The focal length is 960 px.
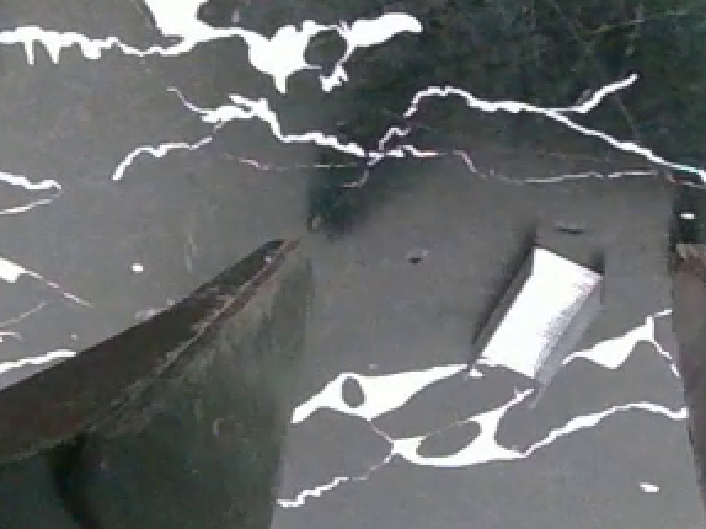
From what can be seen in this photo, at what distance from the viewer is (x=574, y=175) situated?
0.143m

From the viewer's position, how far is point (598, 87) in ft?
0.438

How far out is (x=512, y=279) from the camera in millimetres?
157

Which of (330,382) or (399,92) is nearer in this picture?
(399,92)

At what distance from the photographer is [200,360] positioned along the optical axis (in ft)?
0.341

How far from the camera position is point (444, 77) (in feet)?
0.455

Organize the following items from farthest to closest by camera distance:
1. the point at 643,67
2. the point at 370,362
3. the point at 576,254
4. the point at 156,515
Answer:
1. the point at 370,362
2. the point at 576,254
3. the point at 643,67
4. the point at 156,515

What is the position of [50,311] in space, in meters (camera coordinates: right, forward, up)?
(-0.054, 0.185, -0.008)

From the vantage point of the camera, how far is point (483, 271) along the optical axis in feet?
0.516

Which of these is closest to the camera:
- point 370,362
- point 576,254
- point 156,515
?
point 156,515

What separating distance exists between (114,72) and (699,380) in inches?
3.90

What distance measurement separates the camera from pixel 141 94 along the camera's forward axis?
0.153m

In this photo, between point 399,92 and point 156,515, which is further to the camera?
point 399,92

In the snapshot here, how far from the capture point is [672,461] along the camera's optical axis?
0.172 meters

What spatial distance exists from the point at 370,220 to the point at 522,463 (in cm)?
5.8

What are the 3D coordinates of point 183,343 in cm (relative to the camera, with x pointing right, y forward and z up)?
(-1.8, 10.7, -0.8)

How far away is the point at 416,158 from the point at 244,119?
0.090 feet

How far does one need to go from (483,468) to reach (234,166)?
7.4 cm

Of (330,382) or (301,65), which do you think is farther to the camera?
(330,382)

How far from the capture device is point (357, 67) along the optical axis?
14.1 centimetres

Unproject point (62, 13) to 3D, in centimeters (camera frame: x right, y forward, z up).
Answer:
(-4.3, 14.8, 3.8)

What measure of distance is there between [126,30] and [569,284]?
7.9cm

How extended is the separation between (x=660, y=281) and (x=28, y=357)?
0.118 metres
